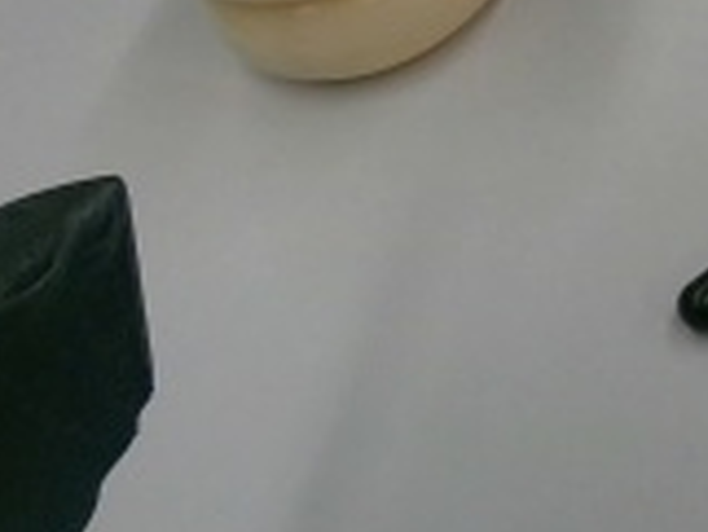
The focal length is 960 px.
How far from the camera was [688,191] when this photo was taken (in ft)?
0.72

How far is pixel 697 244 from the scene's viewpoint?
0.21 metres

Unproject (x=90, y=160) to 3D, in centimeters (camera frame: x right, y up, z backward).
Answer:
(-8.4, 3.4, -32.2)

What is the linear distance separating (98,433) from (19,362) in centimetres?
1.3

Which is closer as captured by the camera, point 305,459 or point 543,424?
point 543,424

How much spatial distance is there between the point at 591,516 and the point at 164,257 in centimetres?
14.8

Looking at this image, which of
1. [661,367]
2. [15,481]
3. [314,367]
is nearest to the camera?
[15,481]

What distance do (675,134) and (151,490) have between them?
156 mm

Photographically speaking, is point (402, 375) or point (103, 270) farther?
point (402, 375)

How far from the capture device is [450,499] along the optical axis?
206 mm

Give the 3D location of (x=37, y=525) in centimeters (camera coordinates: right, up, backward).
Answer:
(-2.5, -2.1, -8.1)

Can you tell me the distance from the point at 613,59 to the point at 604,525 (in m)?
0.12

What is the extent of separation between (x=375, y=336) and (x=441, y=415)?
0.096ft

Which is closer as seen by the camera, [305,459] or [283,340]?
[305,459]

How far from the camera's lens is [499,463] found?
0.20 m

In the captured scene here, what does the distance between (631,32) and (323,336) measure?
0.378 feet

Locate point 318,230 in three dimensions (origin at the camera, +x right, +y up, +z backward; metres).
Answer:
(-0.009, 0.010, -0.263)

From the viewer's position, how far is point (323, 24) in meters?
0.26

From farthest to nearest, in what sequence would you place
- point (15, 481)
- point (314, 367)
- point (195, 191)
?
point (195, 191)
point (314, 367)
point (15, 481)

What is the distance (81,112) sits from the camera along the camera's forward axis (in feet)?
1.11

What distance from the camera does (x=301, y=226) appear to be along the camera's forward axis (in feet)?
0.87

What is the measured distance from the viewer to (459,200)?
9.73 inches

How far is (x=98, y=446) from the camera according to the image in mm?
89
